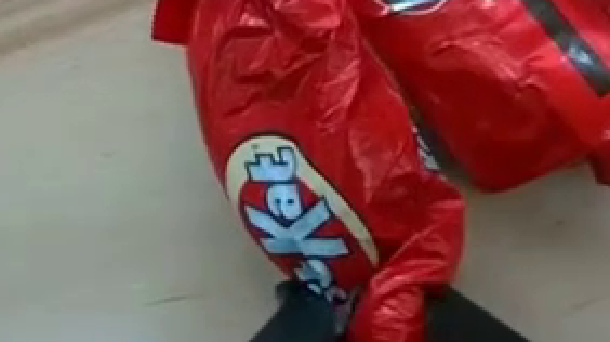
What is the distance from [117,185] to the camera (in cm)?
12.4

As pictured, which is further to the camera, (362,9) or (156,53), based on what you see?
(156,53)

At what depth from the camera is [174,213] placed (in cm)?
12.2

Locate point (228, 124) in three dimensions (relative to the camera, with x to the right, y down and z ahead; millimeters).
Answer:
(-11, -7, 106)

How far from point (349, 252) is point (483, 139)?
0.025m

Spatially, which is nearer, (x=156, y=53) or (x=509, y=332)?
(x=509, y=332)

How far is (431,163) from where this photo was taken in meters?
0.100

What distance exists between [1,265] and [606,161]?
0.103 metres

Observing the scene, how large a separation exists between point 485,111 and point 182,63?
0.174 feet

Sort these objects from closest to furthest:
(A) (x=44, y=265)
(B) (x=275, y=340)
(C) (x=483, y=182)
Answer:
(B) (x=275, y=340) < (C) (x=483, y=182) < (A) (x=44, y=265)

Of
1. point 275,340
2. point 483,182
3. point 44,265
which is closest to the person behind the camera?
point 275,340

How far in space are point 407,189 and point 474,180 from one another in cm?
1.3

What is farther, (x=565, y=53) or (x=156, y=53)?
(x=156, y=53)

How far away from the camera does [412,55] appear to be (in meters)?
0.100

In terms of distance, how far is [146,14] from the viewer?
123mm

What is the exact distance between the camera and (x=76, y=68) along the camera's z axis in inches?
4.94

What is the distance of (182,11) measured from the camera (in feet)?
0.371

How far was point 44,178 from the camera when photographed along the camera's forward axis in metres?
0.126

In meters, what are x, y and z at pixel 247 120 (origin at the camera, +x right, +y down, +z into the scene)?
(-0.008, -0.007, 0.104)

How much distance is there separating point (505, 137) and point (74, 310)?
0.080 meters

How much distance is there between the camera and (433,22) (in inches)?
3.92

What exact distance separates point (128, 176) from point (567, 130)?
0.239ft

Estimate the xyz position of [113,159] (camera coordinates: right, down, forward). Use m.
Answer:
(-0.034, -0.002, 0.124)
